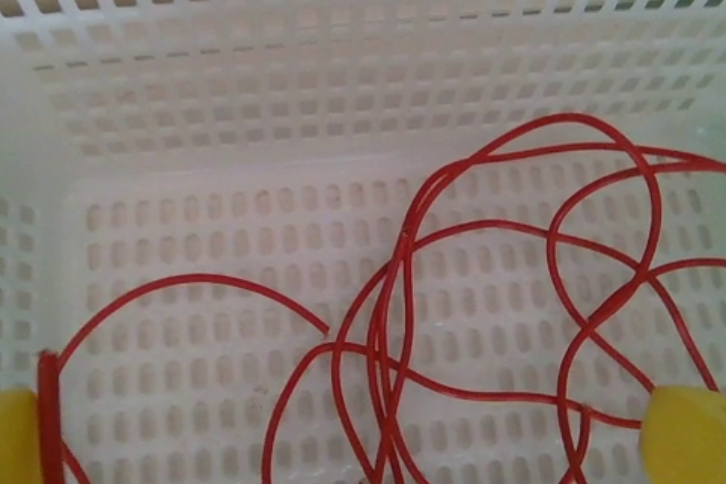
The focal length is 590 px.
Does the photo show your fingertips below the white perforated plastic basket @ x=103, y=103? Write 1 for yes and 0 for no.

1.

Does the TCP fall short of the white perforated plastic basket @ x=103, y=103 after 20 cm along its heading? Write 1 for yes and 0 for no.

0

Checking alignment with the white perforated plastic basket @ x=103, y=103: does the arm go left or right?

Left, no doubt.

